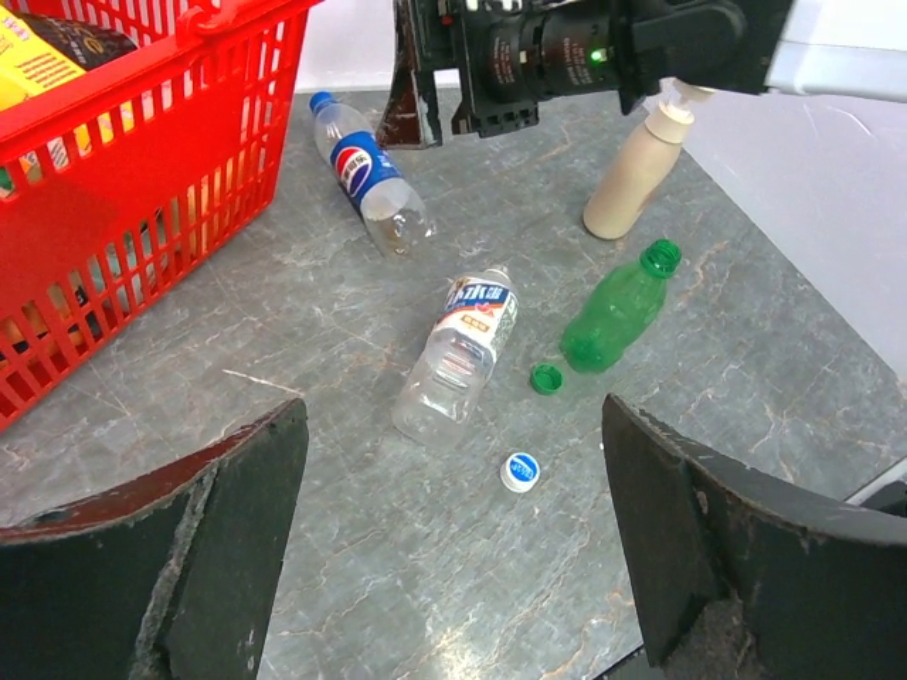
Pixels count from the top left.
Is the width of the green bottle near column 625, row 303 greater than 8 cm? Yes or no? No.
Measured from the camera's view, what's the offset of the green bottle near column 625, row 303 from the green cap near column 546, row 381 in left/right, up/down and forward/back? (in centimeters) 6.0 cm right / 7.2 cm up / 5.8 cm back.
